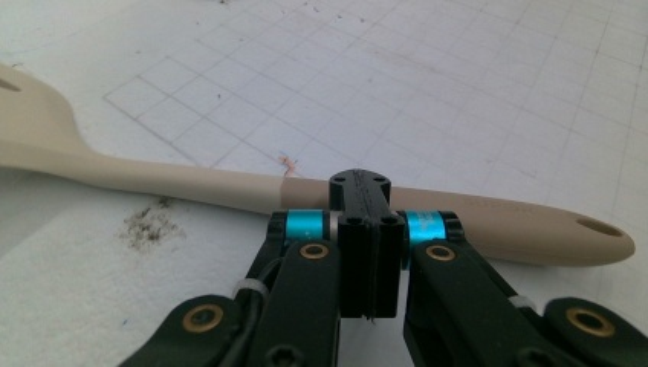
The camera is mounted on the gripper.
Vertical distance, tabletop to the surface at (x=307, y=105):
0.0 inches.
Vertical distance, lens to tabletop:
4.3 inches.
